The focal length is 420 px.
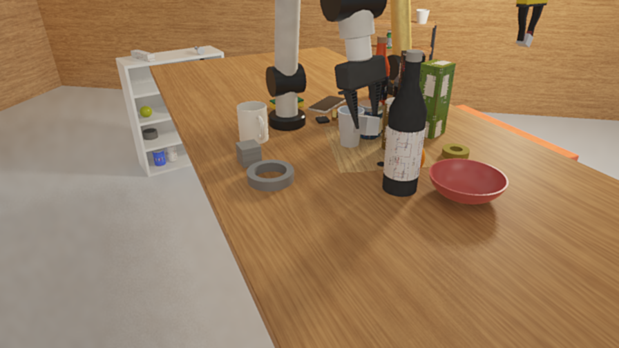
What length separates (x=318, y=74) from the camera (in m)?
1.74

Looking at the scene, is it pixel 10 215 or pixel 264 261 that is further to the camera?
pixel 10 215

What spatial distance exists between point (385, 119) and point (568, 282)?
54.4cm

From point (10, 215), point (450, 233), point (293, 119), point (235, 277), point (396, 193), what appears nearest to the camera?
point (450, 233)

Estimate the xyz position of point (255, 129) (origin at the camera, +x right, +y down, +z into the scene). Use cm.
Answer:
(-14.3, -11.9, 112.5)

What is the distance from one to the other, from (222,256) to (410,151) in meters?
1.42

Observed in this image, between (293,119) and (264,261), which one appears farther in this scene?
(293,119)

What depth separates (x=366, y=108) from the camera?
3.680 feet

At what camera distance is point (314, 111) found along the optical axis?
4.474 ft

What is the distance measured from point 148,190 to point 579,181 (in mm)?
2284

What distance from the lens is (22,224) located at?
228.5cm

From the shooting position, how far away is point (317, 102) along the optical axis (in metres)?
1.42

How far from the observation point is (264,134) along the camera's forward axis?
110.6 centimetres

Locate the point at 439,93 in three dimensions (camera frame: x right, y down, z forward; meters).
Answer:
(0.343, -0.212, 1.109)

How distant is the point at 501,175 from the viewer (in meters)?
0.90

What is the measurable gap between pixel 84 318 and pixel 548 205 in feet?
5.65

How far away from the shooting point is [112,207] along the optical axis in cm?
242.7
